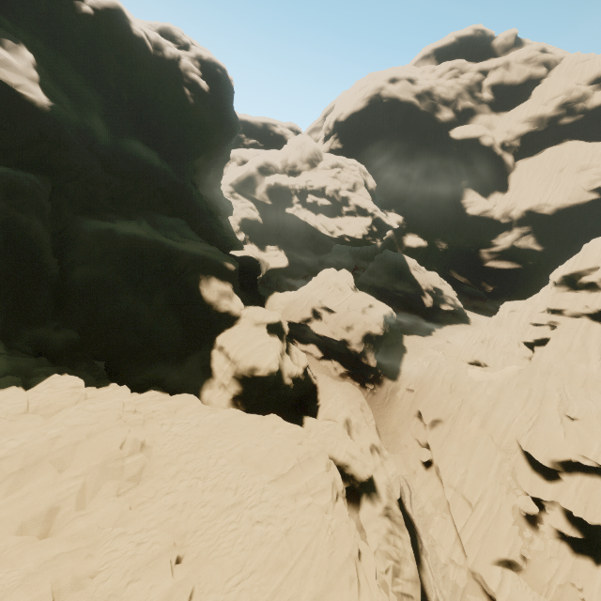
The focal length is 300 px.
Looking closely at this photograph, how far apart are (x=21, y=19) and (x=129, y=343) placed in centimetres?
2777

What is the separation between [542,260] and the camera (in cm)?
7306

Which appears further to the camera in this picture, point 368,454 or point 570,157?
point 570,157

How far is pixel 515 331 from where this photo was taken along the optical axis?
4578 cm

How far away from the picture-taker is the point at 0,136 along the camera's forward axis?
20719 millimetres

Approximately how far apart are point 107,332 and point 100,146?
18.0 meters

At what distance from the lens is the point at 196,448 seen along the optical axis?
1641 centimetres

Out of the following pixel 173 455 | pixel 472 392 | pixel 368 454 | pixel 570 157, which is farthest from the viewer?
pixel 570 157

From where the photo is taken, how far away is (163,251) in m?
28.7

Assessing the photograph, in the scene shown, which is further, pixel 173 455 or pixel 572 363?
pixel 572 363

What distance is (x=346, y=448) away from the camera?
943 inches

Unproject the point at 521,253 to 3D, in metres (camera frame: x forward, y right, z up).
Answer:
(76.62, 56.39, 12.09)

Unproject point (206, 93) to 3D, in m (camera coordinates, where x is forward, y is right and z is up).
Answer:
(37.72, -11.85, 25.99)

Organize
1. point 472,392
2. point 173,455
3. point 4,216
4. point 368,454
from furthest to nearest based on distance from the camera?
point 472,392, point 368,454, point 4,216, point 173,455

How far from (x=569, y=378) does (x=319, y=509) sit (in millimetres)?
31916

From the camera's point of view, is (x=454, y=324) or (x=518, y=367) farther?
(x=454, y=324)

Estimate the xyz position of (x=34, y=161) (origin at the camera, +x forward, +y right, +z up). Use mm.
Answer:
(22969, -20349, 10587)

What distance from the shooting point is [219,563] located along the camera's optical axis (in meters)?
12.4

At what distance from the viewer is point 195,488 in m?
14.7

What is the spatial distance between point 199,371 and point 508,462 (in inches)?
1149

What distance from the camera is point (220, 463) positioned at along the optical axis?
16.1m

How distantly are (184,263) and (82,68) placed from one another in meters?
21.1

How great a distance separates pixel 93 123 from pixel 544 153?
9874cm
